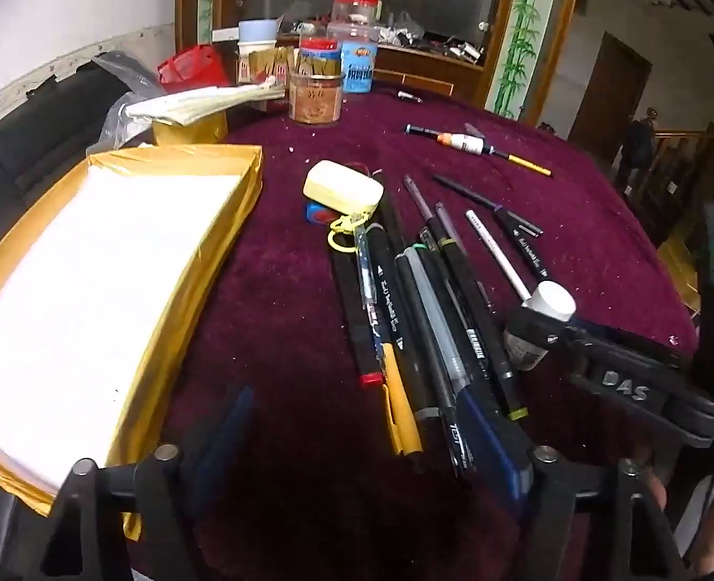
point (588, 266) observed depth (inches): 12
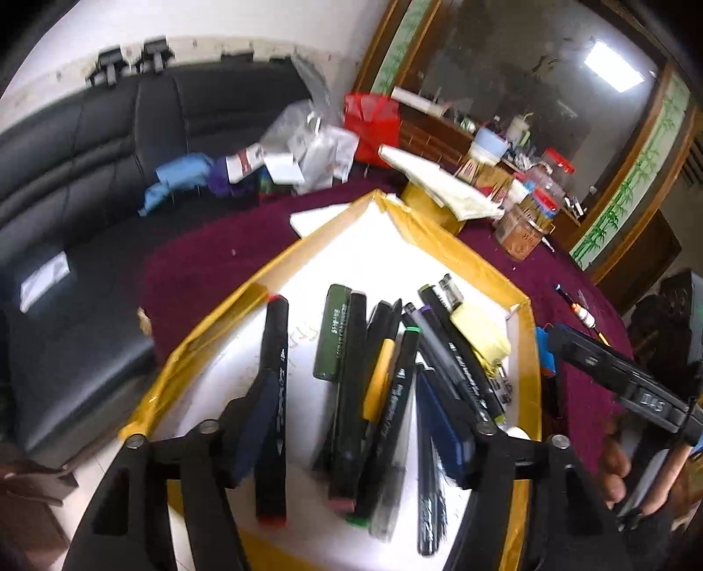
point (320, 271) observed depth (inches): 9
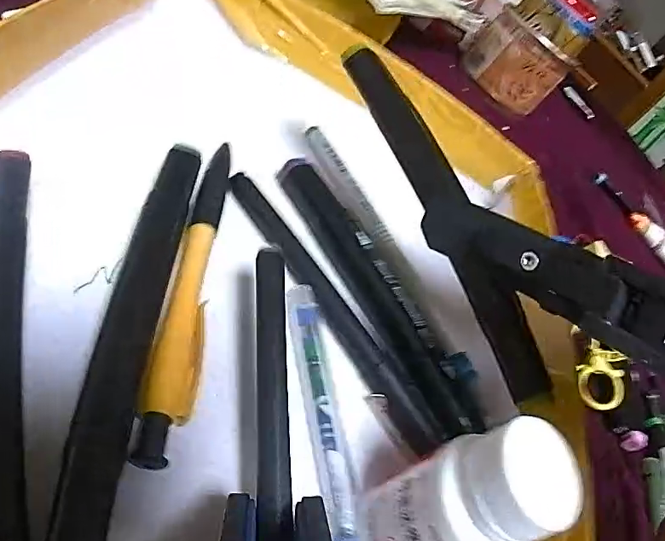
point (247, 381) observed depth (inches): 6
